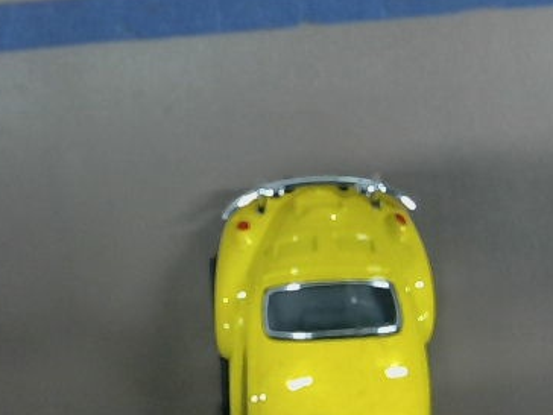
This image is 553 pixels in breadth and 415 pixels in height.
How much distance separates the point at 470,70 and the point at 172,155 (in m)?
0.071

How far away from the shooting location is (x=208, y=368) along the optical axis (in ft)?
0.554

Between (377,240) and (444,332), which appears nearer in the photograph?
(377,240)

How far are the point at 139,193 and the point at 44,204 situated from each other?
0.071 feet

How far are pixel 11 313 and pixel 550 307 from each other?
128 mm

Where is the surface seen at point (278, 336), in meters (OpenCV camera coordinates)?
(0.000, 0.026, 0.140)

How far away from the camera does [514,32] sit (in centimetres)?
16.2

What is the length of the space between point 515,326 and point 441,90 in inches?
2.33

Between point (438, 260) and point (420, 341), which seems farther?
point (438, 260)

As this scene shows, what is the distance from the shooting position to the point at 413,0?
0.160m

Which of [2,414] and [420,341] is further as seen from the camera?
[2,414]

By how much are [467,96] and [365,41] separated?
0.027 m

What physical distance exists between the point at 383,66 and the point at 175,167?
0.175 ft

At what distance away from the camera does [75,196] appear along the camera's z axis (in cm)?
16.1

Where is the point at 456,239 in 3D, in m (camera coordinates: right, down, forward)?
(0.043, 0.008, 0.166)

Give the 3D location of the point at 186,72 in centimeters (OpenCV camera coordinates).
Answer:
(-2.0, -3.1, 15.9)

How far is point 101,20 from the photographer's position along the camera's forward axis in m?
0.157

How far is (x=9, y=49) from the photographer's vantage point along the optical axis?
157mm

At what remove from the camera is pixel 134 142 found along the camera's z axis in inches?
6.30

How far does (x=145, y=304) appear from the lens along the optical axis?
6.52 inches

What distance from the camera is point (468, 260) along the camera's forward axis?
0.167 meters
